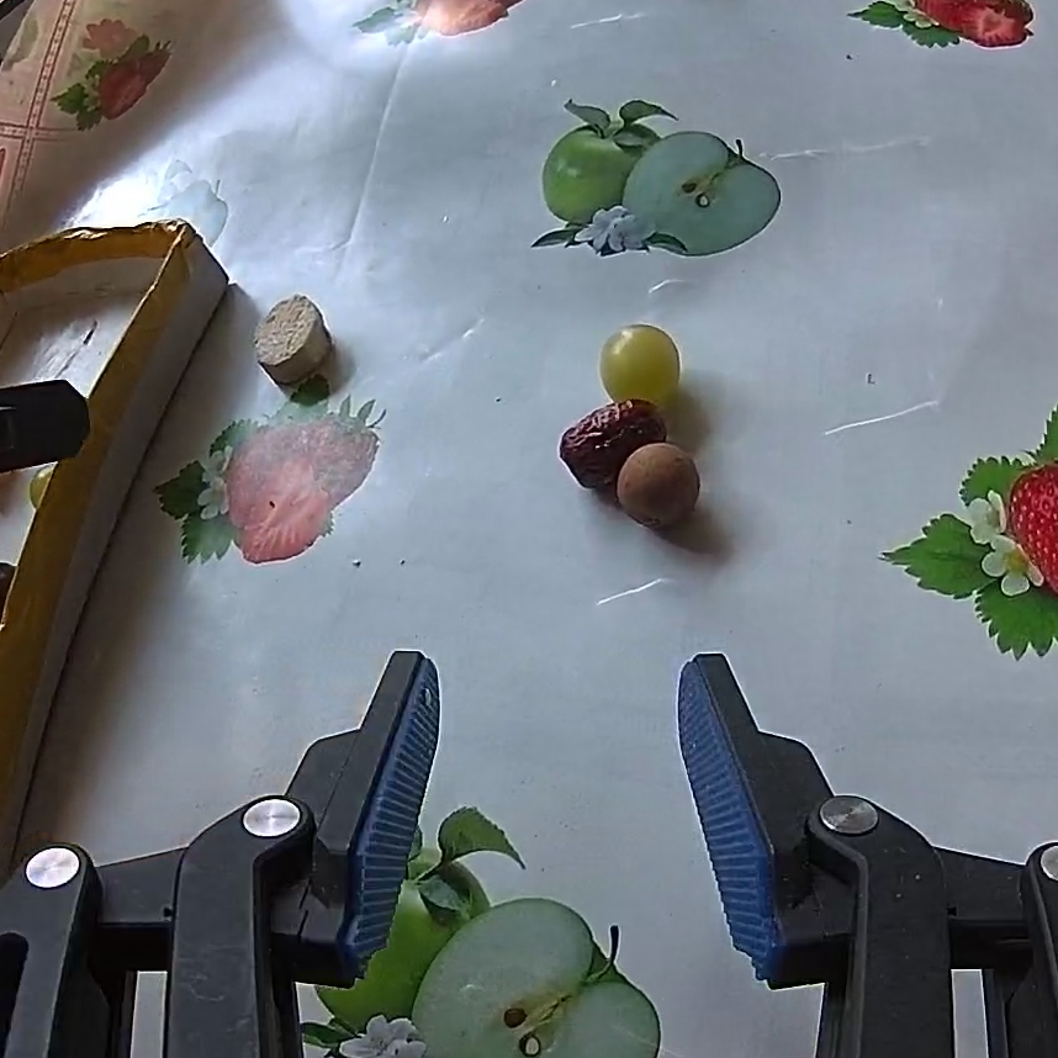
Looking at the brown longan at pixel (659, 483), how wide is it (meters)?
approx. 0.021 meters

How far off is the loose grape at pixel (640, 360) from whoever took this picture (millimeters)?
approx. 215 millimeters

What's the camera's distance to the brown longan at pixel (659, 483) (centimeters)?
approx. 19.2 centimeters

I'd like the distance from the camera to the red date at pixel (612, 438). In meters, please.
approx. 0.204 meters

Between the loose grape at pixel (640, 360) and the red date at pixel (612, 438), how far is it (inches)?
approx. 1.1 inches

